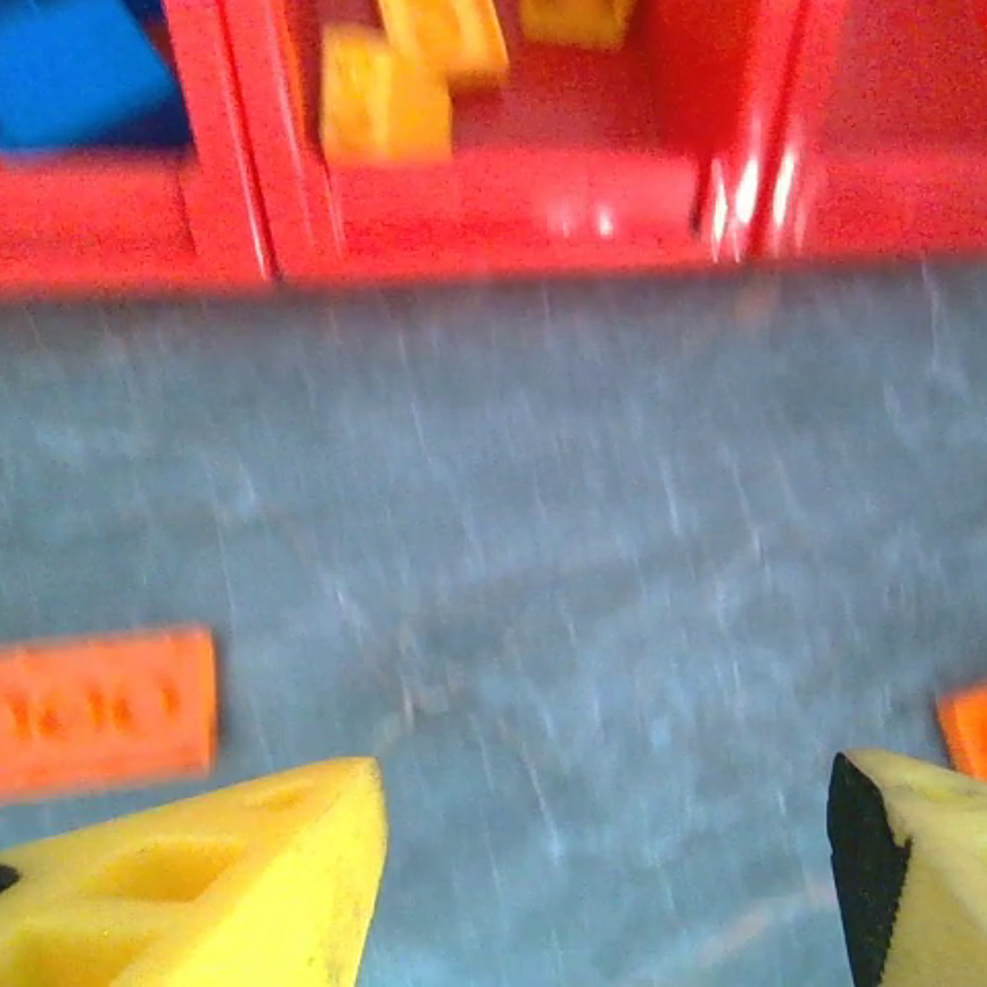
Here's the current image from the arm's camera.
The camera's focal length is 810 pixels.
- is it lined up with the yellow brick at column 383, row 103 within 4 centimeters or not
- nope
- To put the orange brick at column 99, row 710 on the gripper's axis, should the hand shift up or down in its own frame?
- down
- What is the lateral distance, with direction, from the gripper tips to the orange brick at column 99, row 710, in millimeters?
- left 117 millimeters
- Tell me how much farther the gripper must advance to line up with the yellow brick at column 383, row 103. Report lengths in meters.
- ~0.154 meters
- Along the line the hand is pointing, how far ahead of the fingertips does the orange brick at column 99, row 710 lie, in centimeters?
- ~7.7 centimeters
